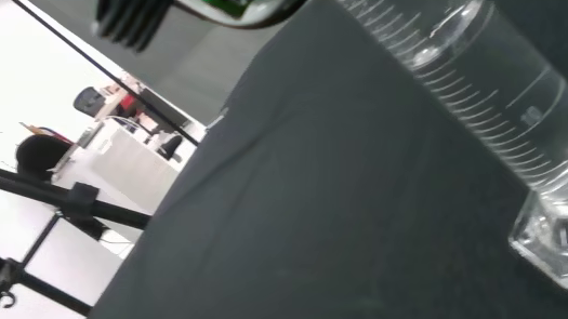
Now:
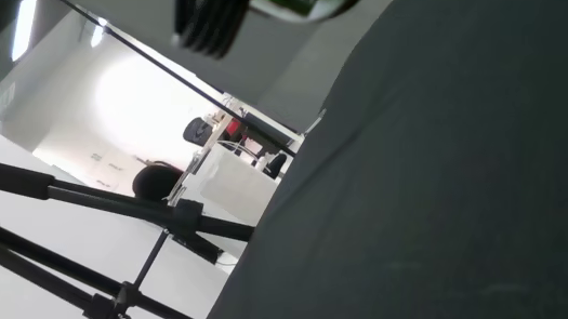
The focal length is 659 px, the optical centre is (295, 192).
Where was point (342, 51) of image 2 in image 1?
[247, 41]
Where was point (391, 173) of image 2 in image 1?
[286, 187]
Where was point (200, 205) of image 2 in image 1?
[96, 190]
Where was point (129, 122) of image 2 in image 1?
[14, 84]
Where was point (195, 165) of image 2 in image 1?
[86, 139]
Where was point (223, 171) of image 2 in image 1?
[116, 148]
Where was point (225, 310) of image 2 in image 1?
[117, 297]
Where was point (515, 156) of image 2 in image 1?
[389, 192]
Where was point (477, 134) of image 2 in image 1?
[361, 166]
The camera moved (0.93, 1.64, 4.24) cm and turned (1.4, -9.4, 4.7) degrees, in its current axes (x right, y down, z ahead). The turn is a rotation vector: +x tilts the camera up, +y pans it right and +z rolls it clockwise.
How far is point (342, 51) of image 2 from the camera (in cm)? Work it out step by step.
In image 1: (247, 41)
Lens distortion: small
Without the rotation = (247, 41) rotated by (-1.4, 9.4, -4.7) degrees = (344, 58)
Disparity in y = 58 - 51 = 7 px, too small to triangulate
Estimated depth ≈ 215.2 cm
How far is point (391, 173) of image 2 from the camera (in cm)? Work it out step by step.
In image 1: (286, 187)
Lens distortion: small
Without the rotation = (286, 187) rotated by (-1.4, 9.4, -4.7) degrees = (395, 199)
Disparity in y = 199 - 173 = 26 px
Pixels from centre = 199 - 192 = 7 px
Depth = (focal length · move down - pixels from centre · move ahead) / disparity = (659 · 1.64 - 7 · 4.24) / 26 = (1080.76 - 29.68) / 26 = 1051.08 / 26 = 40.4 cm
